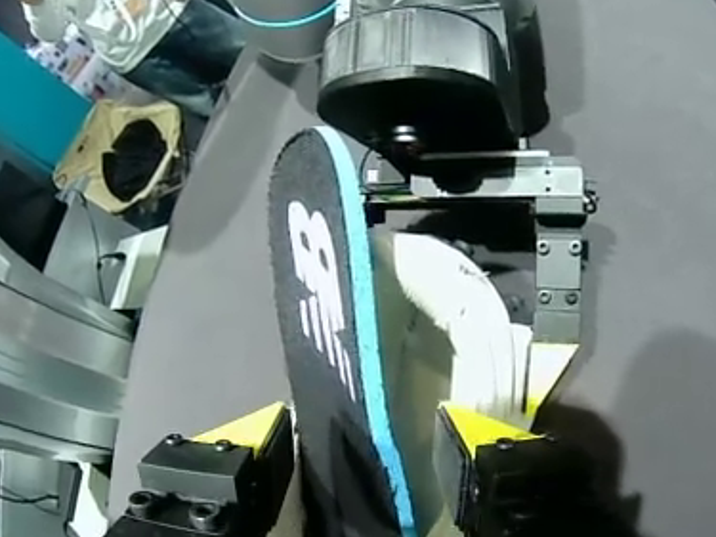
Input: Is pixel (268, 33) nearer the camera than pixel (298, 92), or is it the reverse?
Output: pixel (268, 33)
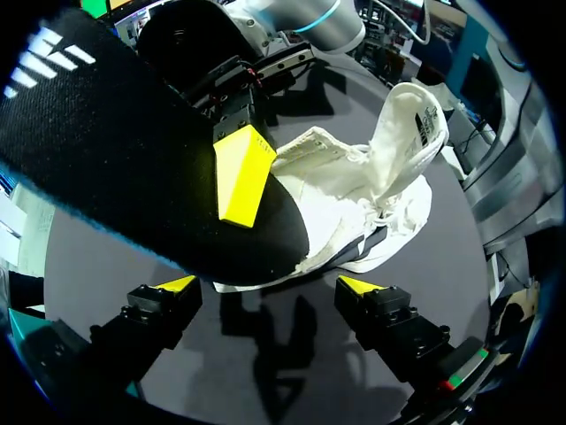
Input: Is pixel (266, 66) nearer the camera than pixel (337, 85), or is it the reverse?
Output: pixel (266, 66)
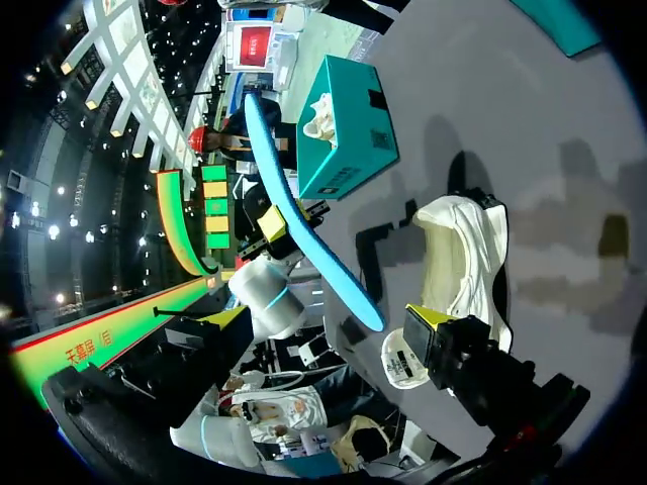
Input: Is the shoe located at (461, 263) nearer the camera than the insole located at (304, 231), or is it the reverse?
Output: insole
